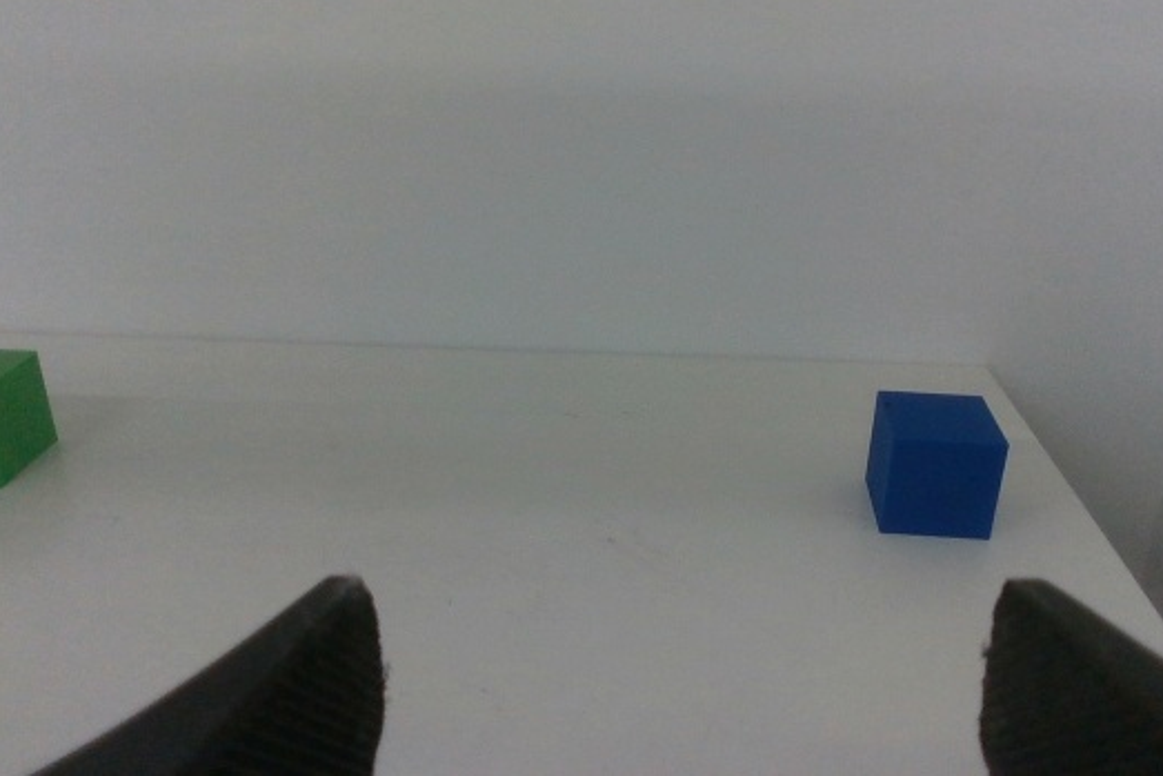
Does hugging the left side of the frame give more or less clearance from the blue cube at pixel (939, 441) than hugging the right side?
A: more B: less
A: more
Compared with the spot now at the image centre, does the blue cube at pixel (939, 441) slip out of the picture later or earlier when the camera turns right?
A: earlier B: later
B: later
